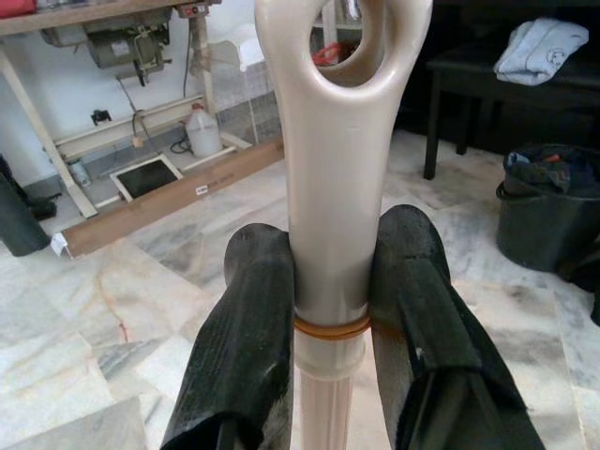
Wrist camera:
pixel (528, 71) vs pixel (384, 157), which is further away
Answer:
Pixel (528, 71)
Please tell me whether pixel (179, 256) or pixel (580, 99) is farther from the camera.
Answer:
Pixel (179, 256)
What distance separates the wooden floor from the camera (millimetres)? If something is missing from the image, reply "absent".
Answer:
absent
